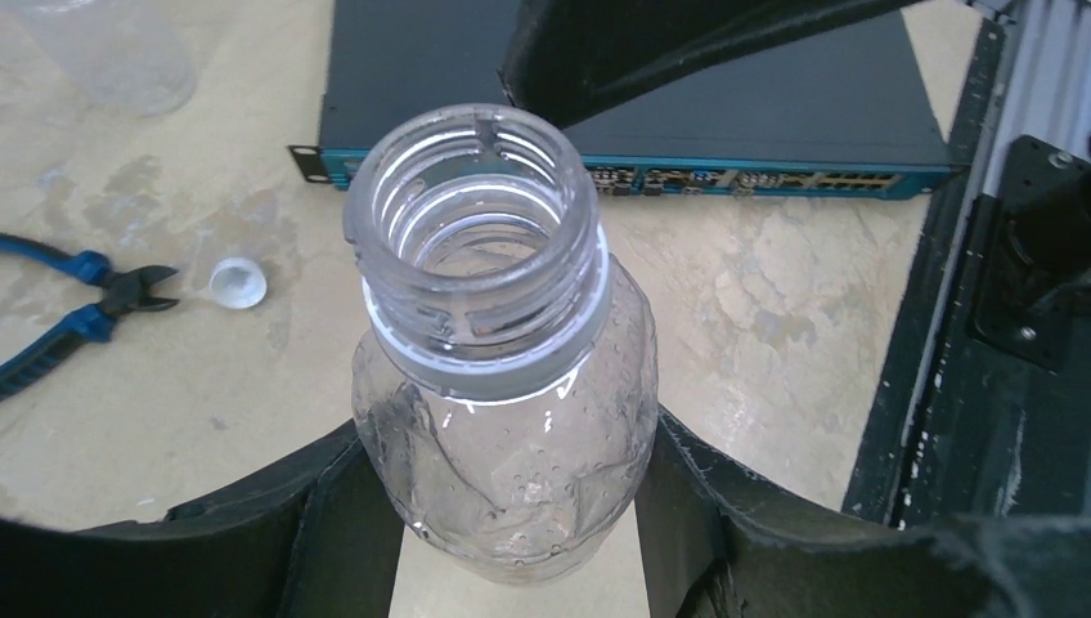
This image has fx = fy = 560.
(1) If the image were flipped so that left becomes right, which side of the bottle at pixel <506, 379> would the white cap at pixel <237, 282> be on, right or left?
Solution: Right
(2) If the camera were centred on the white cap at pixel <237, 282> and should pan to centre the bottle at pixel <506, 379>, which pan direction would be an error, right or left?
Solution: Left
